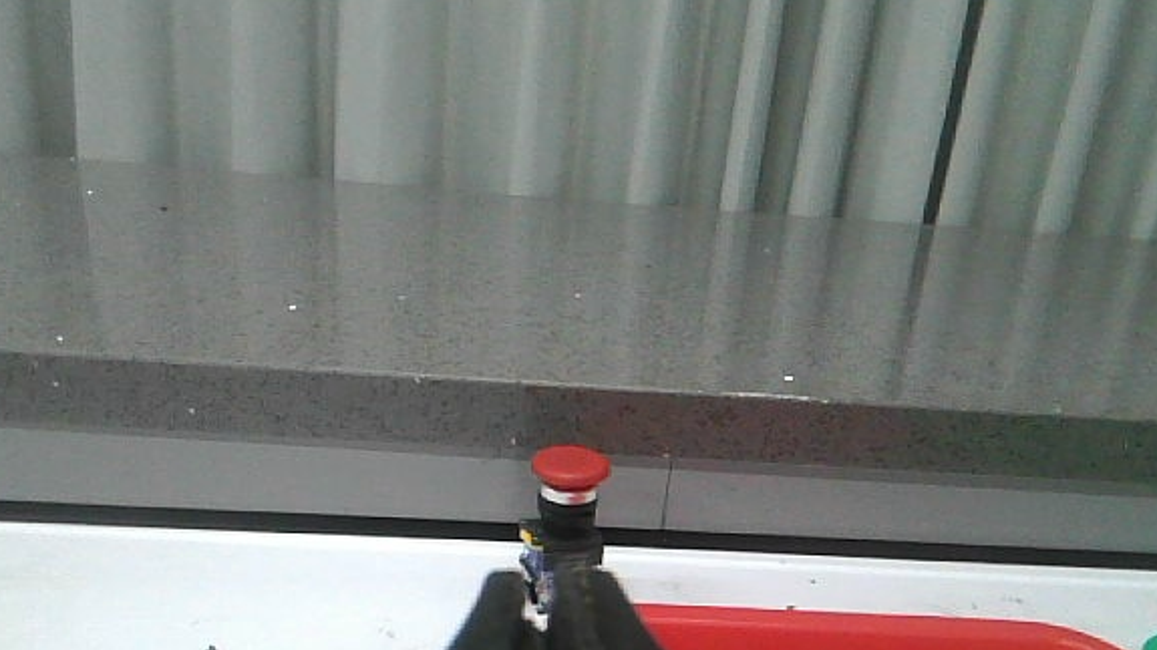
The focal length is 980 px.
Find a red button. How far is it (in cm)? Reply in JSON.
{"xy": [568, 465], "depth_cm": 47.1}
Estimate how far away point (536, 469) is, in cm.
46.7
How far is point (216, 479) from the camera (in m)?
0.54
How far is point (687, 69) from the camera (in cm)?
108.1
